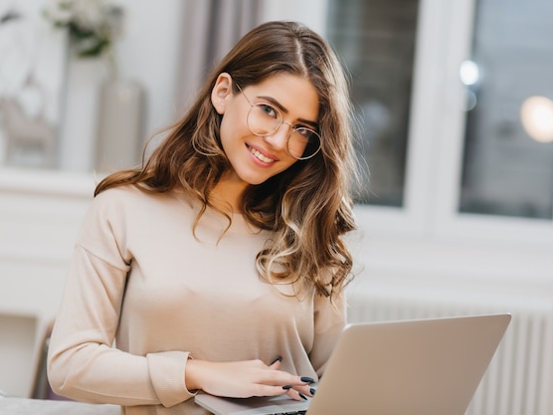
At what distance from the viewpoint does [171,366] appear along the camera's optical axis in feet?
5.04

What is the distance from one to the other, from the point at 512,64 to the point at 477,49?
157 mm

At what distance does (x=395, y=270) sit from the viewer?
3.41 metres

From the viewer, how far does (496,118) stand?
3.61 m

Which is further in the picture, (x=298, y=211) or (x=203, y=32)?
(x=203, y=32)

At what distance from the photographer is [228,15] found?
3321 mm

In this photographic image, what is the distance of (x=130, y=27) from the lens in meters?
3.46

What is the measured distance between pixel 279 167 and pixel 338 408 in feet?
1.80

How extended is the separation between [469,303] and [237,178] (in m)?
1.77

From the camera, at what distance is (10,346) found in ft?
11.3

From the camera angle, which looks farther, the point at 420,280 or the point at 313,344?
the point at 420,280

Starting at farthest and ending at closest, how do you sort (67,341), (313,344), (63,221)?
(63,221), (313,344), (67,341)

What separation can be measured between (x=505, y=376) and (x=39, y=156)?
201 centimetres

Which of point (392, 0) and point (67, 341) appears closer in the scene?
point (67, 341)

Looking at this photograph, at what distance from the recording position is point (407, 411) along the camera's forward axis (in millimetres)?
1397

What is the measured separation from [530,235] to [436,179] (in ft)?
1.46

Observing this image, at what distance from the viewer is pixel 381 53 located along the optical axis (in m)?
3.63

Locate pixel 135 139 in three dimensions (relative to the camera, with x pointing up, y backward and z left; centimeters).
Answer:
(27, -341, 56)

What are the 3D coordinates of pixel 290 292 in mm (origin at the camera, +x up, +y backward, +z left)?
(-168, -1721, -29)

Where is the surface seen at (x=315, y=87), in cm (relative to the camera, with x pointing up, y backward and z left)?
(23, -167, -8)

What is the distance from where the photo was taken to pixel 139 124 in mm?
3423

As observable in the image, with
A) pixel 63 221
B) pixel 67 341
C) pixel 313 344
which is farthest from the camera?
pixel 63 221

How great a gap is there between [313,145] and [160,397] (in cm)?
58
